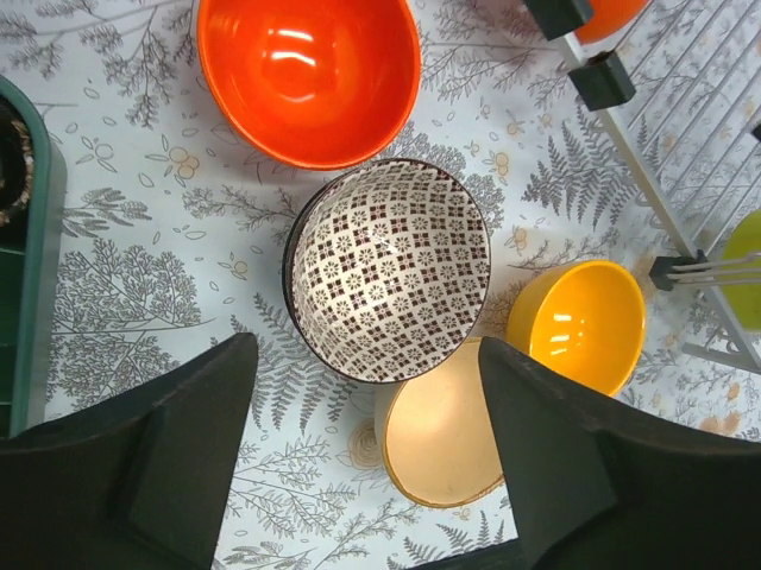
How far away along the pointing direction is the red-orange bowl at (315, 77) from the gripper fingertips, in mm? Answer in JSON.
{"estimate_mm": 169}
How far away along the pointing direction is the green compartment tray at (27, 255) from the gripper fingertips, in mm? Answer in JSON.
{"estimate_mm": 35}
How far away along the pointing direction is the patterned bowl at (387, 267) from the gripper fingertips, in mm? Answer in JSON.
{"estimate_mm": 114}
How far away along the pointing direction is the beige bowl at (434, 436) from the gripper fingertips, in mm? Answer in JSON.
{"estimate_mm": 53}
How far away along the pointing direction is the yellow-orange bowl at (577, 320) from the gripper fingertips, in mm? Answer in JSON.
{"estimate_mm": 133}
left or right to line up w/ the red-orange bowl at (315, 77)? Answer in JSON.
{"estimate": "left"}
